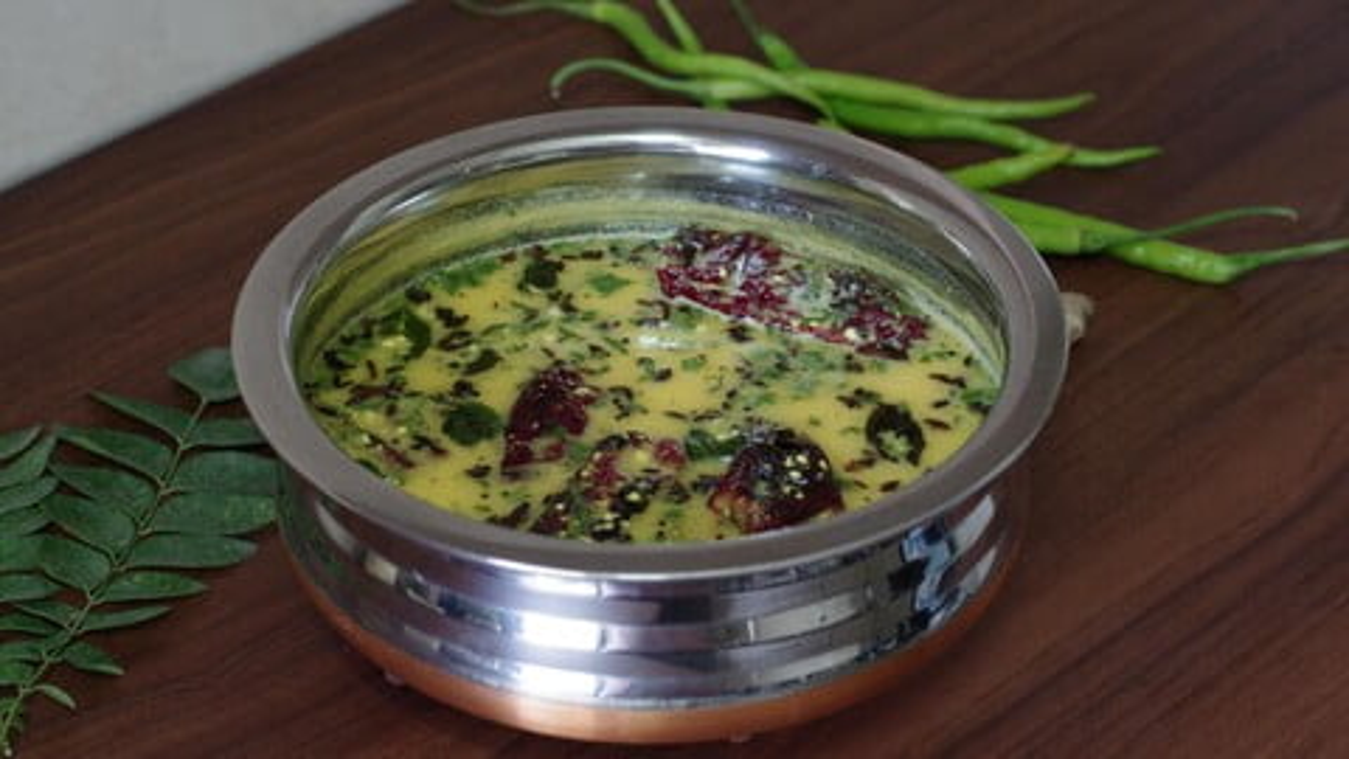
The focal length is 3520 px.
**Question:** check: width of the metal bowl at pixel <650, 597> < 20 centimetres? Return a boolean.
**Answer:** True

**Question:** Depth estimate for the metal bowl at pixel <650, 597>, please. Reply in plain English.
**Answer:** In camera coordinates, the metal bowl at pixel <650, 597> has a depth of 65.1 centimetres.

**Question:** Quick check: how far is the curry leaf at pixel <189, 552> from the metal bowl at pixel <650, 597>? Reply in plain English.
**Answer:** Straight-line distance, the curry leaf at pixel <189, 552> to the metal bowl at pixel <650, 597>: 13.1 centimetres.

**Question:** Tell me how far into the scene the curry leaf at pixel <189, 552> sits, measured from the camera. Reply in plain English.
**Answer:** The range from the camera to the curry leaf at pixel <189, 552> is 73.8 centimetres.

